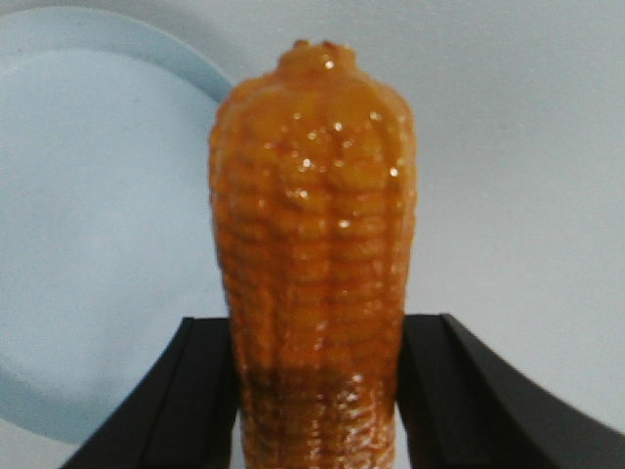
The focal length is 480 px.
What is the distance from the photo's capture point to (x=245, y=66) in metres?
0.202

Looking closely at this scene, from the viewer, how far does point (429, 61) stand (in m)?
0.200

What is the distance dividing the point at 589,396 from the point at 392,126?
0.150m

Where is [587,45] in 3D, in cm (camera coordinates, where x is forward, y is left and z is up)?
(19.6, -11.2, 7.2)

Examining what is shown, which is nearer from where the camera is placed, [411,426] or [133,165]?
[411,426]

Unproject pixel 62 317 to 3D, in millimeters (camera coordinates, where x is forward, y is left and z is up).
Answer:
(222, 113, -43)

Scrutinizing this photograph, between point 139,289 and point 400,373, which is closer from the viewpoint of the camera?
point 400,373

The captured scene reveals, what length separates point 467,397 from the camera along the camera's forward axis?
0.086 m

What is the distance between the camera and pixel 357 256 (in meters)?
0.086

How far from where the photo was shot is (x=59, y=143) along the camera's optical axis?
0.210m

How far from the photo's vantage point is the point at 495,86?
200 mm

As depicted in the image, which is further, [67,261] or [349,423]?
[67,261]

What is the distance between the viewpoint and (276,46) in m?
0.201

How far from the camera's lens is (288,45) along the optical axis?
0.201 meters

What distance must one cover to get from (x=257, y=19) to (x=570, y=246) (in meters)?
0.164

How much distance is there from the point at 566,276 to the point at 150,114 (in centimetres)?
19.2

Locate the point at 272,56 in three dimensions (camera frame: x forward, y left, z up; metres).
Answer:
(0.201, 0.015, 0.070)

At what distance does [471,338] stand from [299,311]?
0.036 meters

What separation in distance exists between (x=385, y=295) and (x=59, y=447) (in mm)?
216

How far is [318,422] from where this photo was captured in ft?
0.311
